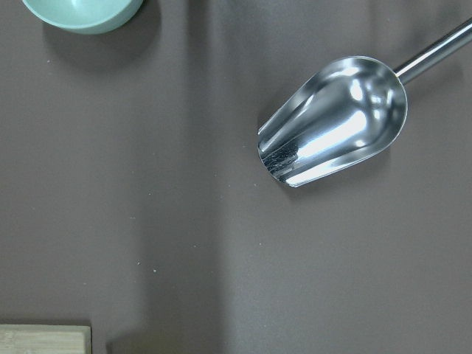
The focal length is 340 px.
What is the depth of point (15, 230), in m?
0.381
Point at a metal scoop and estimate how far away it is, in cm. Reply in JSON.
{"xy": [346, 114], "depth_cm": 33.7}
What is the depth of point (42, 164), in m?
0.381
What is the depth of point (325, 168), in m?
0.342
